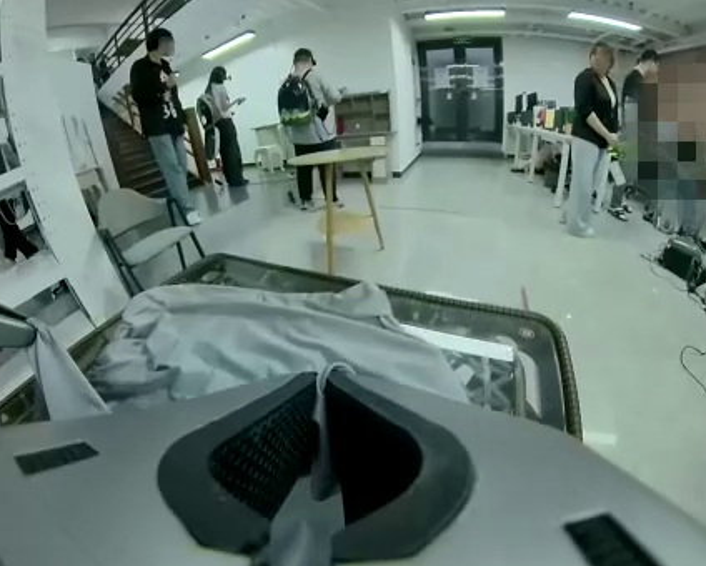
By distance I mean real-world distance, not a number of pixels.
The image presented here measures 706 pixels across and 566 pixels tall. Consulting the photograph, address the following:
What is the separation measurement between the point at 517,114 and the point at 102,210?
6.038 m

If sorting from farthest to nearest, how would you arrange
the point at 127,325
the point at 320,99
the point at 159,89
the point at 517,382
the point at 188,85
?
the point at 188,85, the point at 320,99, the point at 159,89, the point at 127,325, the point at 517,382

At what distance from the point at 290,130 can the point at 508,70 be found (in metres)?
5.051

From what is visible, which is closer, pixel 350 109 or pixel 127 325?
pixel 127 325

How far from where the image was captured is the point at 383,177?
11.236ft

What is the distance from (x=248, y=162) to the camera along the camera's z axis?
161.53 inches

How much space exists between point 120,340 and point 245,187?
132.65 inches

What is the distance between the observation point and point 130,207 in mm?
1173

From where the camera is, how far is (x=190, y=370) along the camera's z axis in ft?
0.785

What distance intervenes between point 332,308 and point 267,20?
505.2cm

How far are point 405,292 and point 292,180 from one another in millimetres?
3032

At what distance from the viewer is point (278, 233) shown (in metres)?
2.189

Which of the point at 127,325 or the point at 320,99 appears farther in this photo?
the point at 320,99

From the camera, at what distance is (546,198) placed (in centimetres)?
253.3

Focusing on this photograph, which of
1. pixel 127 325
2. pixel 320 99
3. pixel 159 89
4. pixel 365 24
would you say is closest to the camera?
pixel 127 325

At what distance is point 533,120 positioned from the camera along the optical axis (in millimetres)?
2805

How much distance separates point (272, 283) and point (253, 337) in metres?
0.134

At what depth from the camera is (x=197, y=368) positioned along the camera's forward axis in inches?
9.59

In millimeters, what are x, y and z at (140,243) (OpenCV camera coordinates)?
(-1231, -200, 1154)

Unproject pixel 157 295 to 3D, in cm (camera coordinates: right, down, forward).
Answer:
(-31.1, 2.8, 33.6)

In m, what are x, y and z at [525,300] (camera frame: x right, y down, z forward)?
(0.938, 0.112, 1.264)

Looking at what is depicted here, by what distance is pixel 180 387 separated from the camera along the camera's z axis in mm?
226

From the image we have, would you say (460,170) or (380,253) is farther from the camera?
(460,170)
